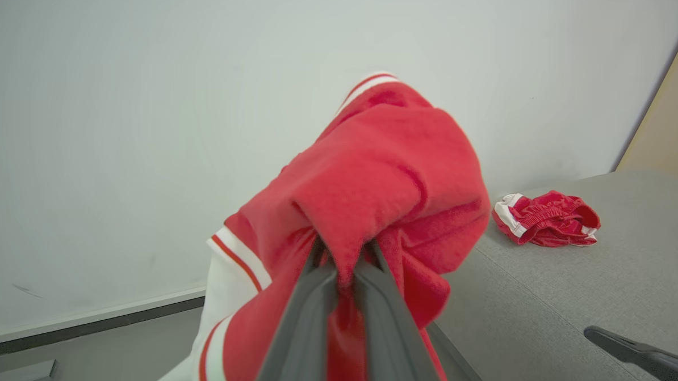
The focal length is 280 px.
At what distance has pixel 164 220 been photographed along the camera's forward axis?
623 millimetres

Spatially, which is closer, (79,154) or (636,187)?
(79,154)

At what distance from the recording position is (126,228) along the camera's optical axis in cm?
59.7

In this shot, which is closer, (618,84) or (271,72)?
(271,72)

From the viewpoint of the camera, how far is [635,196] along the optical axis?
2.175 ft

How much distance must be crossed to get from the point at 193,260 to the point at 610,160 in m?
1.900

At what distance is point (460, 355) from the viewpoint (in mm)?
583

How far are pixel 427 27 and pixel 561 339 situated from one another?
68.8 cm

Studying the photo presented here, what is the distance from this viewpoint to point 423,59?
2.313 feet

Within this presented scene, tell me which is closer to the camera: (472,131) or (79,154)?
(79,154)

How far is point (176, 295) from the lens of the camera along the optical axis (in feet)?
2.333

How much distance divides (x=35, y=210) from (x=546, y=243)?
0.994m

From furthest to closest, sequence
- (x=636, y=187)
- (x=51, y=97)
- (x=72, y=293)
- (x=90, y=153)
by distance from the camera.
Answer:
(x=636, y=187)
(x=72, y=293)
(x=90, y=153)
(x=51, y=97)

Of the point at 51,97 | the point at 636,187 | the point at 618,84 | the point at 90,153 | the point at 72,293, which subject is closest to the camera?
the point at 51,97

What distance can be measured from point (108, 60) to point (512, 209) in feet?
2.583

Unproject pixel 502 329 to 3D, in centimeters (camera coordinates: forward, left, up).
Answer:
(47.5, -29.5, -25.0)

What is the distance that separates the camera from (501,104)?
874mm

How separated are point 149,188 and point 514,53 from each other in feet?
3.336

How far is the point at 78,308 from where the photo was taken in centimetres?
62.4

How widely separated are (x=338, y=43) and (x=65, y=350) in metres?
0.972

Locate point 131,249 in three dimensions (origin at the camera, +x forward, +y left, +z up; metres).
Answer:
(0.620, 0.479, -0.137)

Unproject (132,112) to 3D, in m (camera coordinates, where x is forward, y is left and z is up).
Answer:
(0.515, 0.386, 0.147)

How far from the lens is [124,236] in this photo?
602mm
